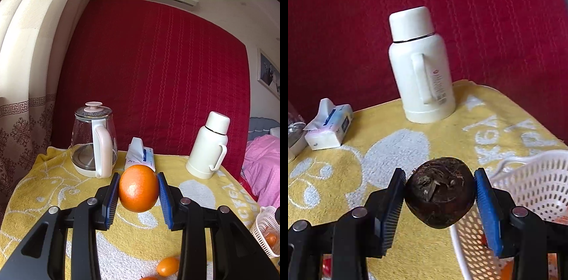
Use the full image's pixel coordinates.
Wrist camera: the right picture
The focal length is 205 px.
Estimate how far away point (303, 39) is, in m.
0.81
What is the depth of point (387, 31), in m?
0.85
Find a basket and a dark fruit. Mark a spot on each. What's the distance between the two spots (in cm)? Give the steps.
Basket: pixel (556, 171), depth ≈ 20.7 cm
Dark fruit: pixel (440, 196), depth ≈ 10.4 cm
Gap across the image ≈ 14.0 cm
Depth gap = 20.7 − 10.4 = 10.3 cm
Straight-line distance = √(gap across the image² + depth gap²) = √(14.0² + 10.3²) = 17.4 cm
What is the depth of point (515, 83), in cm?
94.2
